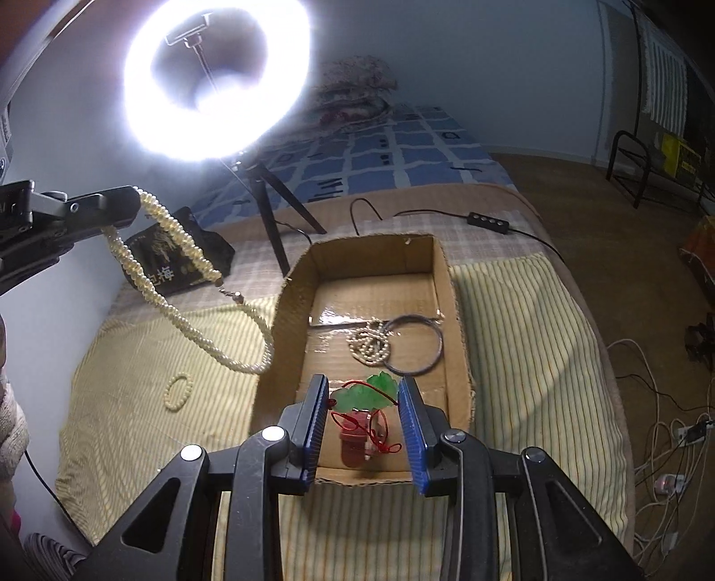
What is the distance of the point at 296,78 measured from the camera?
9.10 inches

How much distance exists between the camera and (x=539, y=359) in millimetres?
249

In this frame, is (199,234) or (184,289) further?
(184,289)

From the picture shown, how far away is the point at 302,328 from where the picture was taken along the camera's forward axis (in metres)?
0.32

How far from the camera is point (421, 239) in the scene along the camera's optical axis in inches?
12.48

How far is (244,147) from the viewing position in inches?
12.50

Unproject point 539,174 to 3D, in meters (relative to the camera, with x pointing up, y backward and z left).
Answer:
(0.746, -1.135, -0.981)

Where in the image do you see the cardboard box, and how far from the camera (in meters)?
[455, 313], 0.243 meters

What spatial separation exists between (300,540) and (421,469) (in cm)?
21.6

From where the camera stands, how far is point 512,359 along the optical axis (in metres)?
0.26

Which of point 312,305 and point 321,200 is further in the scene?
point 321,200

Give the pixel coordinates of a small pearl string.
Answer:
[368,348]

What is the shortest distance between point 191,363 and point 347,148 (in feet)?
2.61

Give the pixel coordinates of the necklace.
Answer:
(187, 326)

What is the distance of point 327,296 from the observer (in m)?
0.36

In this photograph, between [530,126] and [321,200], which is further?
[530,126]

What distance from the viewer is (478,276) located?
33.3cm

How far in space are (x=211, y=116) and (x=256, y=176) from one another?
119mm

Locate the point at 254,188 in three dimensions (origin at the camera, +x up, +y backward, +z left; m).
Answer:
(0.179, -0.355, 0.154)

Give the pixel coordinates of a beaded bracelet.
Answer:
[178, 391]

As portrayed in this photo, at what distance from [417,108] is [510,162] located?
0.62 metres

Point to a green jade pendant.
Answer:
(364, 395)

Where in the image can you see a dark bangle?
[415, 342]
